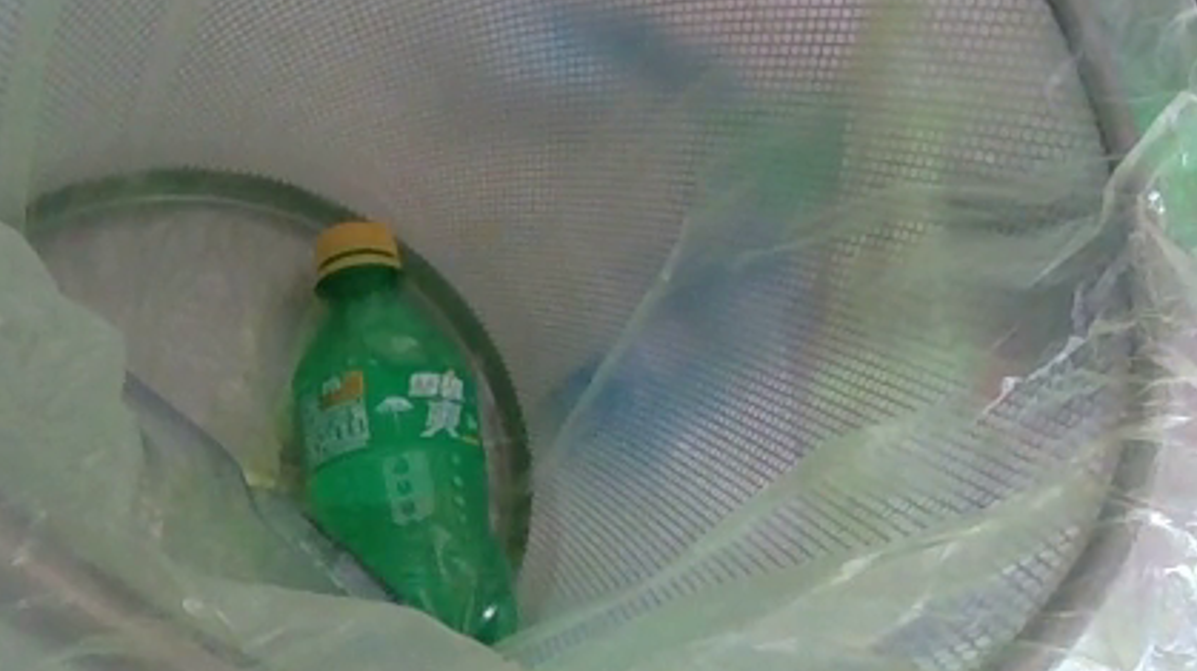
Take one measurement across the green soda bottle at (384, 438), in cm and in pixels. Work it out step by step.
Actual span ≈ 5.9 cm
Endpoints: (303, 453), (478, 421)
Span in pixels = sqrt((478 - 303)^2 + (453 - 421)^2) = 178 px
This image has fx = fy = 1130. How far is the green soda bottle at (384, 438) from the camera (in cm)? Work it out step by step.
Distance = focal length * actual span / span in pixels = 1130 * 5.9 / 178 = 37.5 cm
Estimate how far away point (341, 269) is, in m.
0.41
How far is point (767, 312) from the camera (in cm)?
33.4
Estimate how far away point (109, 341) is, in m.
0.12
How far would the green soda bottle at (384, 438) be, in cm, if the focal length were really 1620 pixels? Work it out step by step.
Distance = focal length * actual span / span in pixels = 1620 * 5.9 / 178 = 53.7 cm
